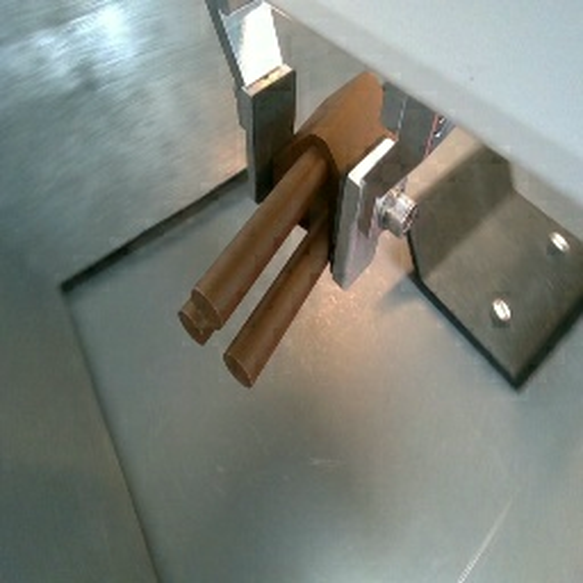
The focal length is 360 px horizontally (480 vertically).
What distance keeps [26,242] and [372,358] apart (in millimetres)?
234

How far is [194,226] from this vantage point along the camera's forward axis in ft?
0.923

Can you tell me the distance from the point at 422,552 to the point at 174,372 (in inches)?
6.18

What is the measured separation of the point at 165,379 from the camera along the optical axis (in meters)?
0.220

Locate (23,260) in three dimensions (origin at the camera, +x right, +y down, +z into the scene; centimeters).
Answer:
(-17.2, -1.6, 23.3)

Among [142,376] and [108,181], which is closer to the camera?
[142,376]

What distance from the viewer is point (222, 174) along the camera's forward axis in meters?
0.289

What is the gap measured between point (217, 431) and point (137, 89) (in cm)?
19.4

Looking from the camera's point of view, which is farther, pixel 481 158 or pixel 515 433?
pixel 481 158

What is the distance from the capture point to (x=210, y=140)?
28.5cm

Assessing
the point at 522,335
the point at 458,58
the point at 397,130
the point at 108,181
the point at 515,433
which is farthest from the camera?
the point at 108,181

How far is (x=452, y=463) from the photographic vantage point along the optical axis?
7.73 inches

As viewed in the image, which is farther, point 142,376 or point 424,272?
point 424,272

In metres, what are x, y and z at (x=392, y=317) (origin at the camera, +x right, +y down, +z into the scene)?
(0.073, 0.012, 0.242)

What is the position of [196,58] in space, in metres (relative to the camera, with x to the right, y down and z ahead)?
(-0.069, -0.140, 0.280)

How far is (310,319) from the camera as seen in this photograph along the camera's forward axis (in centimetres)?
24.1

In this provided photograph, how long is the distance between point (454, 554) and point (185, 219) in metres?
0.242

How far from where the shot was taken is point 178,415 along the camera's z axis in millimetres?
209

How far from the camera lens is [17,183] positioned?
0.231m

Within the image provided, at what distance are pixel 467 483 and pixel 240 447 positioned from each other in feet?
0.410

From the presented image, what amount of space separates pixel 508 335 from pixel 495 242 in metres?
0.064

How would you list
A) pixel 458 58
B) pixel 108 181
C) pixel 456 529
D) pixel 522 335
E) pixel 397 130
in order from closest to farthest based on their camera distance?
pixel 458 58 → pixel 397 130 → pixel 456 529 → pixel 522 335 → pixel 108 181

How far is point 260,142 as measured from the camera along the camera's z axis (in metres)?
0.134
